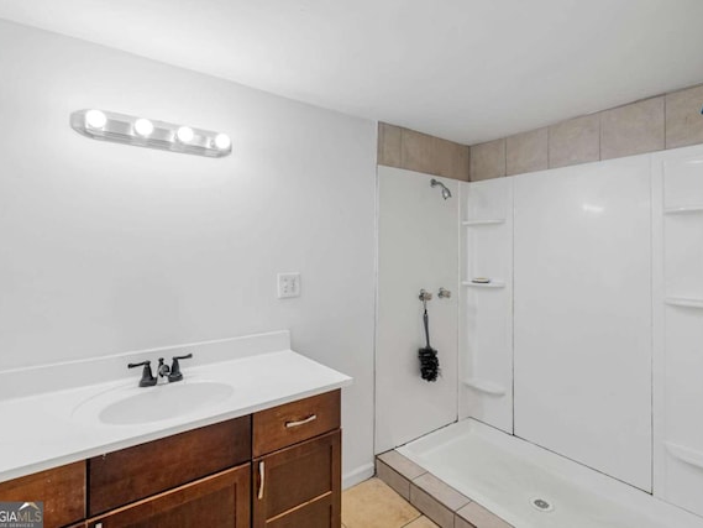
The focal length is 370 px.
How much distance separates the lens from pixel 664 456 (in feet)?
5.92

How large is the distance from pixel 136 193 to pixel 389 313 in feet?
4.88

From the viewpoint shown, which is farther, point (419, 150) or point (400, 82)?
point (419, 150)

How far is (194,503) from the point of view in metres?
1.14

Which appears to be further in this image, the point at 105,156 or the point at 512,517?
the point at 512,517

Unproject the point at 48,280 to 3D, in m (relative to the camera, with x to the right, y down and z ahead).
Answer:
(-1.08, 0.06, 1.33)

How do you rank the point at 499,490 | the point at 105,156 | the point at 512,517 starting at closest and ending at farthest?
1. the point at 105,156
2. the point at 512,517
3. the point at 499,490

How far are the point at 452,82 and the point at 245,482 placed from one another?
1.85 metres

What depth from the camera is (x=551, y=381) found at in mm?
2269

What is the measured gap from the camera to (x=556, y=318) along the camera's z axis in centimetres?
224

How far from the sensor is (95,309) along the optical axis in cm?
141

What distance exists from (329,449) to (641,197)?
6.54ft

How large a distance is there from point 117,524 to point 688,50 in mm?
2537

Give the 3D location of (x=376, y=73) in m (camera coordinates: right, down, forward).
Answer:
(0.11, -0.85, 1.62)

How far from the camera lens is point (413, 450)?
236cm

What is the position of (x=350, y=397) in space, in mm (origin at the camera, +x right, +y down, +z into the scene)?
(-5, 772, 2116)

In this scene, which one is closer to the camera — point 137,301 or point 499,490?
point 137,301

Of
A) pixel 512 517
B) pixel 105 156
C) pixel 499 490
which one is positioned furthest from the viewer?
pixel 499 490

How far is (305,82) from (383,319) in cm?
137

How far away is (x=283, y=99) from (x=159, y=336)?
4.12 ft

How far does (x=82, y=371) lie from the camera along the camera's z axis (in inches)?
53.9

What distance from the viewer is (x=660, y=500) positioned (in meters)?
1.80

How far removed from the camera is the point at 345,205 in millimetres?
2074
